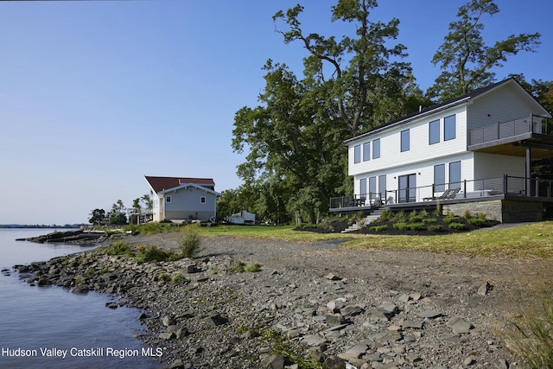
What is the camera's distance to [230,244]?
2197cm

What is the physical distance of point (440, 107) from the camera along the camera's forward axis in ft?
83.3

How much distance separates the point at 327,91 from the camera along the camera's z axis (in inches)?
1588

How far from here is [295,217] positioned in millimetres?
51875

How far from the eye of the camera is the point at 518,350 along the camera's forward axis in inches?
188

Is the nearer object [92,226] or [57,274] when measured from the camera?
[57,274]

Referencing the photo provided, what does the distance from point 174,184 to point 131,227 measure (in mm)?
12773

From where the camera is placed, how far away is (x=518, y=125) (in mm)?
23562

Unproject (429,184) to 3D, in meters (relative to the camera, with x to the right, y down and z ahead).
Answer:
(9.69, 0.00, 26.67)

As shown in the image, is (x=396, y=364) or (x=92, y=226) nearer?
(x=396, y=364)

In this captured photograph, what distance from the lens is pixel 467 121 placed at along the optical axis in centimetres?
2378

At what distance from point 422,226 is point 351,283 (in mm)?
12169

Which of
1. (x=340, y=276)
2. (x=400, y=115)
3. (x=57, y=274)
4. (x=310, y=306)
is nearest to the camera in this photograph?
(x=310, y=306)

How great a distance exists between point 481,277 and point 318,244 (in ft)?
33.0

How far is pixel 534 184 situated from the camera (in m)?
26.1

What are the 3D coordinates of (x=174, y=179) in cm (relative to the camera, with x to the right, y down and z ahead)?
(-1425, -73, 5894)

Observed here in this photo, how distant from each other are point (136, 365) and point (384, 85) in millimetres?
35506

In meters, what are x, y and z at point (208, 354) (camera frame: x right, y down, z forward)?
(-1.15, 2.88, 7.11)

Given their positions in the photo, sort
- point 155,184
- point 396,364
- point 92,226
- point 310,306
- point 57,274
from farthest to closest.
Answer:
1. point 92,226
2. point 155,184
3. point 57,274
4. point 310,306
5. point 396,364

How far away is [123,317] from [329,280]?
519cm

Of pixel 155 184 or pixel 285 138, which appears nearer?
pixel 285 138

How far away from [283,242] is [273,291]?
35.8 ft

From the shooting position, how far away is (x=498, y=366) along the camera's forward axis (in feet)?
17.0
